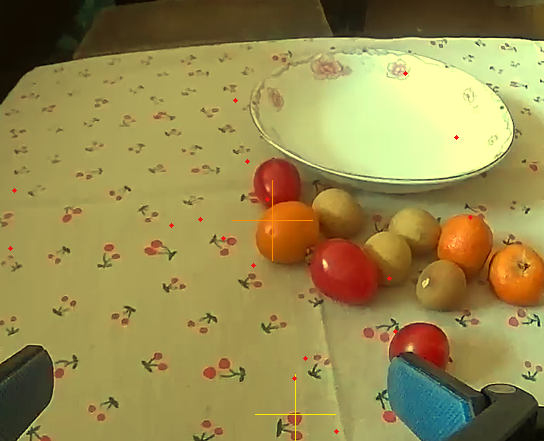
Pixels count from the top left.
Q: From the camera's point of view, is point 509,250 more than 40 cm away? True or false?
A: false
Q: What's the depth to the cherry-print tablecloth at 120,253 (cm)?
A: 29.1 cm
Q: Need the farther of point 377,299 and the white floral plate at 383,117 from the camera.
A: the white floral plate at 383,117
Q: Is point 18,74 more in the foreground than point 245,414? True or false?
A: false
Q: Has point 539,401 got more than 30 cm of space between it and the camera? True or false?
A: false
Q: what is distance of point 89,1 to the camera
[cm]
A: 86.3 cm
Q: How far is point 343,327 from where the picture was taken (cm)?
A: 25.6 cm
